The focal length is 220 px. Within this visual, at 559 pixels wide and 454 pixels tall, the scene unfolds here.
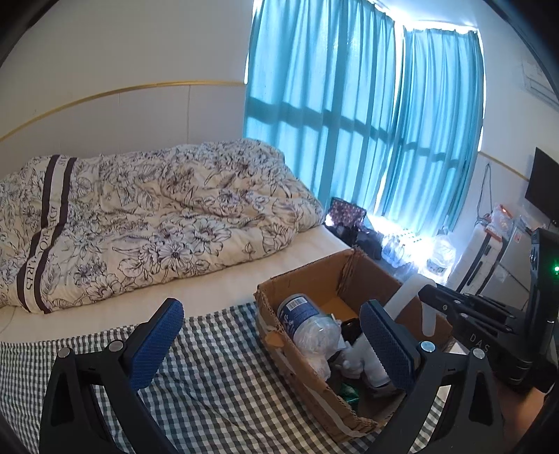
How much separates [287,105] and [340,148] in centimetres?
65.4

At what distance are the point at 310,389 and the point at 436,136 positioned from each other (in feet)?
7.161

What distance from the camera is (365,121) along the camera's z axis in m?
1.567

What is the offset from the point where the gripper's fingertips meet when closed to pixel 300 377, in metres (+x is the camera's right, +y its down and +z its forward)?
(0.038, 0.137, 0.098)

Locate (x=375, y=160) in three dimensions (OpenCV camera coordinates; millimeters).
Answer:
(1032, -785, 1854)

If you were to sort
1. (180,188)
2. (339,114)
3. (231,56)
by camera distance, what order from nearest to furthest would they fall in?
(180,188), (231,56), (339,114)

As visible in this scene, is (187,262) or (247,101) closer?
(187,262)

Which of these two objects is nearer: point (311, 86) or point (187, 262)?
point (187, 262)

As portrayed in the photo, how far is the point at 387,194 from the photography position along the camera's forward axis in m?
2.034

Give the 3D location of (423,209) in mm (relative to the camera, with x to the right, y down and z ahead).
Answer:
(1489, -293, 1702)

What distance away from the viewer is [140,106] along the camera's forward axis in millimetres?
799

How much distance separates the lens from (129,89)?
715 millimetres

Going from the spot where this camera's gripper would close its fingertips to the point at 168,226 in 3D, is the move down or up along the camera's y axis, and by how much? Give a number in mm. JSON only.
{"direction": "up", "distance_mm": 72}

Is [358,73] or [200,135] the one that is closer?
[200,135]

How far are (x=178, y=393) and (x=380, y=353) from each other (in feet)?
1.144

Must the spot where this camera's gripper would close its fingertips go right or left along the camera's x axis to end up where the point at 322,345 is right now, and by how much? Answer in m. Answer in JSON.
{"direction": "right", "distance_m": 0.070}

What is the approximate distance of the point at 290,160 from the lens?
147.4 centimetres

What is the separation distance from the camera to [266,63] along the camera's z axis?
101.1cm

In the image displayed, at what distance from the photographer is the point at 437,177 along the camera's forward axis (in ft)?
4.876

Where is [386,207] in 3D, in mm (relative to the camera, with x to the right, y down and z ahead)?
(1262, -353, 2109)

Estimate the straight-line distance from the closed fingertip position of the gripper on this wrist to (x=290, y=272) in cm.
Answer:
21.1

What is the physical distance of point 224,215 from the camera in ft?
2.007

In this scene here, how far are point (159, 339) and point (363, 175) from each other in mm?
2163

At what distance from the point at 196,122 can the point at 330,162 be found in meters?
1.111

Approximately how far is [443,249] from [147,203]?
5.988ft

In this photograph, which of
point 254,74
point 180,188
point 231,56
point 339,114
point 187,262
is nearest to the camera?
point 187,262

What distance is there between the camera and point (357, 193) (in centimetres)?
200.1
